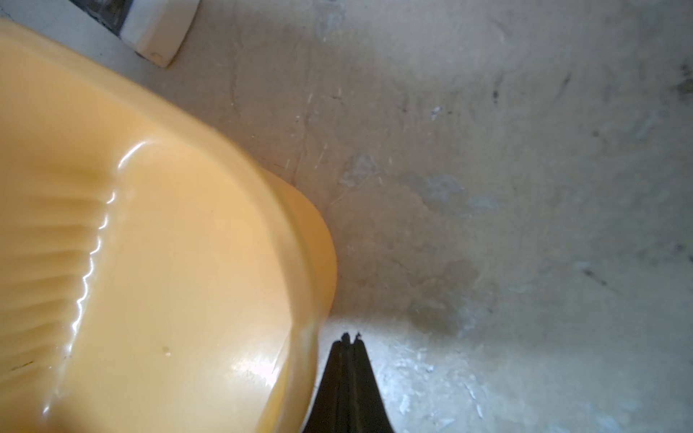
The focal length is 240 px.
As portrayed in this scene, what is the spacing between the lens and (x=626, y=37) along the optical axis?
0.09 metres

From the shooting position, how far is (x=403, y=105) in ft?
0.36

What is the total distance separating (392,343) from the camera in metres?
0.11

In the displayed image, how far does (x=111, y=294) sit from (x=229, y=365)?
80 mm

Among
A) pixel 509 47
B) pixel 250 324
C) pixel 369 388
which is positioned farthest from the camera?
pixel 250 324

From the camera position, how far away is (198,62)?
130mm

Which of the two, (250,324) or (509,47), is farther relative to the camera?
(250,324)

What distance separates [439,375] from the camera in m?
0.11

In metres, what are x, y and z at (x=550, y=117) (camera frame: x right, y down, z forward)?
(0.083, -0.037, 0.098)

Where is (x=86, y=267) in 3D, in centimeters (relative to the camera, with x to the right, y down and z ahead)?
(-14.6, 2.8, 13.7)

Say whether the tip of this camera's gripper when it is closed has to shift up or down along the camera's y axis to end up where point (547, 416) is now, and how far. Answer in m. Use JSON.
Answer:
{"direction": "down", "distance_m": 0.028}

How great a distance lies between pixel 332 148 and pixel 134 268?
0.12 metres

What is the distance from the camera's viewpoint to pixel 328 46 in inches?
4.55

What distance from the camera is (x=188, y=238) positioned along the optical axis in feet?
0.41

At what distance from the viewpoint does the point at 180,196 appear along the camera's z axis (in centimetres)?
12.4

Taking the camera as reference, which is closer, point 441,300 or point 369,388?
point 369,388

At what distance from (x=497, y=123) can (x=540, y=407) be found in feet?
0.37

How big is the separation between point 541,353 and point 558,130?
86mm

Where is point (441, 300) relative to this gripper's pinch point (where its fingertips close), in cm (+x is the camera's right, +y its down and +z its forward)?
(4.3, -1.5, 1.4)

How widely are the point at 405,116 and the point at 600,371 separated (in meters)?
0.12

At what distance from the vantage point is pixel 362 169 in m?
0.11

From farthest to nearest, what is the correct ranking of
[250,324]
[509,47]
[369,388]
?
1. [250,324]
2. [509,47]
3. [369,388]

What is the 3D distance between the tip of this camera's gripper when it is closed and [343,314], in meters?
0.02

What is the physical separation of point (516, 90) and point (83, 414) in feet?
0.94

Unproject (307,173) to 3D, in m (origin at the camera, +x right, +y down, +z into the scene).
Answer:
(-0.018, -0.019, 0.120)

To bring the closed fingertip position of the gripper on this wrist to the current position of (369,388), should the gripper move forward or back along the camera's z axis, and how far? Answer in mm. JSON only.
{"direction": "back", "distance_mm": 25}
